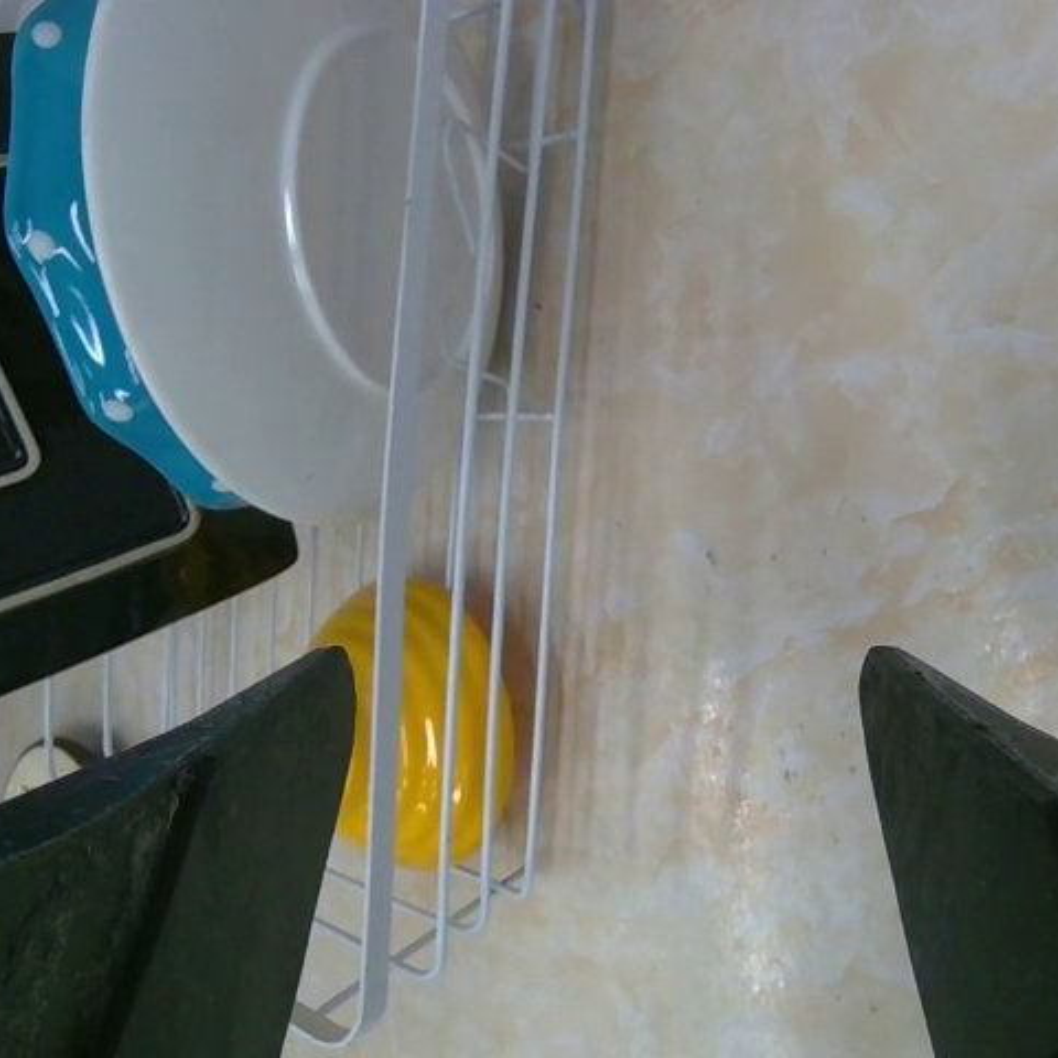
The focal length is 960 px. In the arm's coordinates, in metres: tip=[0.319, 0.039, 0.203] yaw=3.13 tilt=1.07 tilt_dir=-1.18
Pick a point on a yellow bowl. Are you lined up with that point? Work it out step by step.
Yellow bowl: at (428, 605)
Where the gripper would land, going straight down: (963, 634)
Offset right in the image ≈ -0.192 m
Offset up in the image ≈ 0.009 m
Image right, in the arm's axes = (cos(yaw), sin(yaw)) = (cos(3.13), sin(3.13)) = (-1.000, 0.012)
Image up, in the arm's axes = (-sin(yaw), cos(yaw)) = (-0.012, -1.000)
Move = offset right * image right + offset up * image up = -0.192 * (-1.000, 0.012) + 0.009 * (-0.012, -1.000) = (0.192, -0.011) m
New position = tip + move = (0.319, 0.039) + (0.192, -0.011) = (0.511, 0.028) m
Length of the move = sqrt(0.192^2 + (-0.011)^2) = 0.192 m
Lined up (within 0.02 m)? 0.192 >= 0.02, so no
